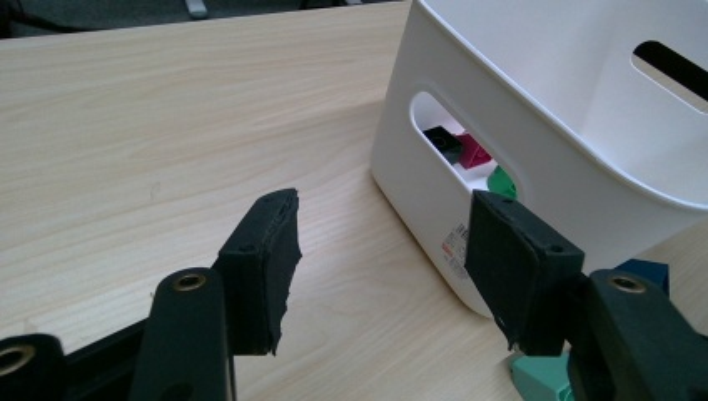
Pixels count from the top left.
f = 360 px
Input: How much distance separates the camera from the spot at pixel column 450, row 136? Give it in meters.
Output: ~0.313 m
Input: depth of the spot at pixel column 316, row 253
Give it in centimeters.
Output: ~25.5 cm
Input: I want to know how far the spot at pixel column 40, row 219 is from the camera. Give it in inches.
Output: ~9.2 in
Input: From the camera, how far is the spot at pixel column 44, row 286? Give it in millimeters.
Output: ~209 mm
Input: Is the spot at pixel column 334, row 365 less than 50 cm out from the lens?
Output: yes
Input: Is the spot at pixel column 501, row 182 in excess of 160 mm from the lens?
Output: yes
